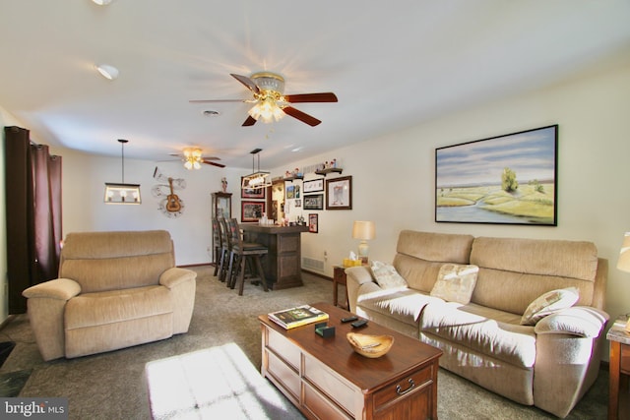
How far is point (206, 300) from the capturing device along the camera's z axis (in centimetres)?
413

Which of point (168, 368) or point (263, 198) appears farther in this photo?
point (263, 198)

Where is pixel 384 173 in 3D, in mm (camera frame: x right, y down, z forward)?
(1028, -539, 4270)

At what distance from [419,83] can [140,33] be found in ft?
6.98

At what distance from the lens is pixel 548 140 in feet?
8.70

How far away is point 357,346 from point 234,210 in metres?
6.23

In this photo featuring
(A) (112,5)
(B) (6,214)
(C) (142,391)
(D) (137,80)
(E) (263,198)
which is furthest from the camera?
(E) (263,198)

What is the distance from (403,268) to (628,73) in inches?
99.0

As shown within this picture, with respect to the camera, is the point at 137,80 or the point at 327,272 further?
the point at 327,272

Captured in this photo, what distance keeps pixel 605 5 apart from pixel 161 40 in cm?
260

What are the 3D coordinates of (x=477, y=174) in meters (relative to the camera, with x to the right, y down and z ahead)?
(1.77, -0.39, 3.14)

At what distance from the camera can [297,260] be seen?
196 inches

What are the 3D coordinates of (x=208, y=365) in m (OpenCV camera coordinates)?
(-0.88, 1.29, 2.39)

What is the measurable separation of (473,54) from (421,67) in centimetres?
35

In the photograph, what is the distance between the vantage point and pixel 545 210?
105 inches

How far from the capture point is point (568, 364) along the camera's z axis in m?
1.74

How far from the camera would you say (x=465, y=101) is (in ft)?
9.69

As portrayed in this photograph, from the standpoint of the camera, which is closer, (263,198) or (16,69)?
(16,69)

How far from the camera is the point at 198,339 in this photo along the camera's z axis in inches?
113

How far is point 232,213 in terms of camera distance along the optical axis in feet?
24.1

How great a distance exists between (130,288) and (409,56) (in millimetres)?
3405

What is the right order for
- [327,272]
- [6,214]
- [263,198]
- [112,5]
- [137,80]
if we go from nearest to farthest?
[112,5] < [137,80] < [6,214] < [327,272] < [263,198]

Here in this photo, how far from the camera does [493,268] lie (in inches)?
106
